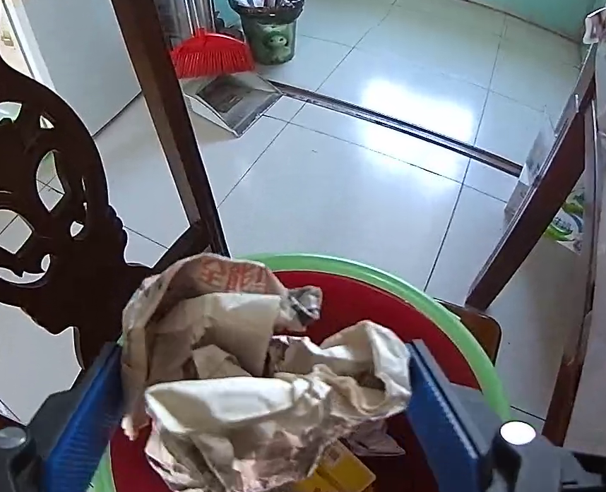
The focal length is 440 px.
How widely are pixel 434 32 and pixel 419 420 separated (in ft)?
6.886

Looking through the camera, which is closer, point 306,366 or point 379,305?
point 306,366

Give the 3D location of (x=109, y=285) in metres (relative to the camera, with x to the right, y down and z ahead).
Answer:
(-0.190, 0.040, 0.400)

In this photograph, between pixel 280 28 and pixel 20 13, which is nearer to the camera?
pixel 20 13

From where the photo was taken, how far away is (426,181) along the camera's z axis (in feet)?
4.123

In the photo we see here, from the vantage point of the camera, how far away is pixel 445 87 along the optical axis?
61.06 inches

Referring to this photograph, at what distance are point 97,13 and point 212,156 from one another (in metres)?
0.615

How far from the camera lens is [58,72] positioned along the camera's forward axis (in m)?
1.100

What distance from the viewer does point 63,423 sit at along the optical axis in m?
0.074

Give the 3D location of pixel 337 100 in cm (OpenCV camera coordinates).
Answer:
(12.8, -51.1, 147.3)

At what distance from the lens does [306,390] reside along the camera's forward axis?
0.314 ft

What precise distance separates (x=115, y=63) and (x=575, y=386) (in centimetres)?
153.3

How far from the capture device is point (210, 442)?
0.289 feet

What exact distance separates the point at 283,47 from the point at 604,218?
59.91 inches

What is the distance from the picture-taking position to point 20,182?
0.282 metres

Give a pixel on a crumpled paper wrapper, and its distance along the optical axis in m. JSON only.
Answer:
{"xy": [263, 392], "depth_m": 0.093}

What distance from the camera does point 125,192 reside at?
48.52 inches

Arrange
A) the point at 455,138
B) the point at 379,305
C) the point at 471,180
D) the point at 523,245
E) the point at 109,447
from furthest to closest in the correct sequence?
the point at 455,138
the point at 471,180
the point at 523,245
the point at 379,305
the point at 109,447
